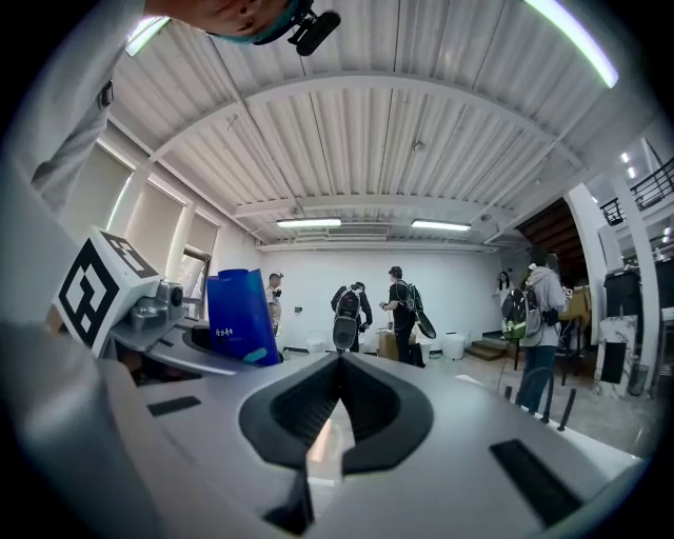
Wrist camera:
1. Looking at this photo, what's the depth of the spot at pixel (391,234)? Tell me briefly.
About 12.3 feet.
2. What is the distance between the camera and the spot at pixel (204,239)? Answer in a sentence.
It's roughly 7.7 feet from the lens.
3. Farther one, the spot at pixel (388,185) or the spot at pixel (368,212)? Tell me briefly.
The spot at pixel (368,212), I'd say.
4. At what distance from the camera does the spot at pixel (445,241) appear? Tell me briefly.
11.4 feet, roughly.
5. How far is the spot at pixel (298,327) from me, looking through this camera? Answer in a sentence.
The depth is 11.9 feet.
